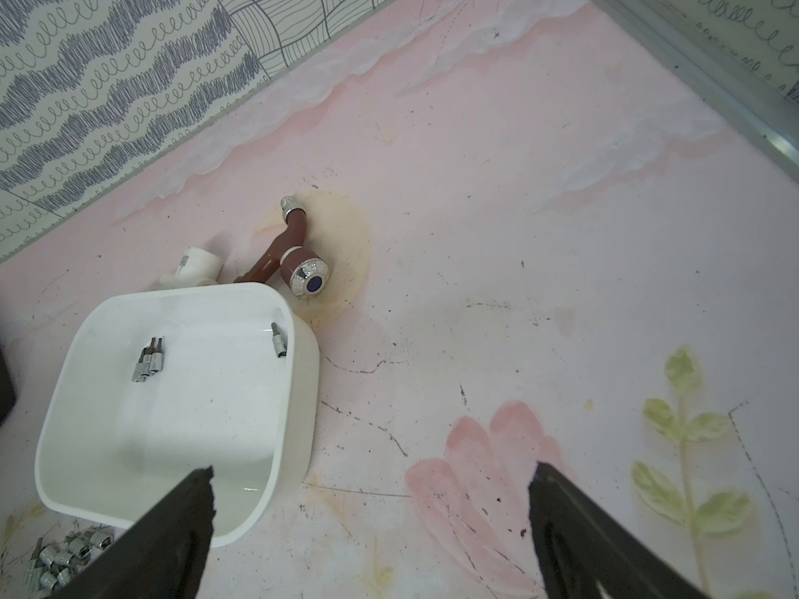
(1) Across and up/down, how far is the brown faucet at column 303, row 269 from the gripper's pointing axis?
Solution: Go 5.7 centimetres to the left and 2.4 centimetres down.
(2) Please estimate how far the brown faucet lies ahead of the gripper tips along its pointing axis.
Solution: Close to 20.1 centimetres.
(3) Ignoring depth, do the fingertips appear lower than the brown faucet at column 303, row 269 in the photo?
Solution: Yes.
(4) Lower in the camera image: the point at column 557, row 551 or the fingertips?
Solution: The point at column 557, row 551 is lower in the camera image.
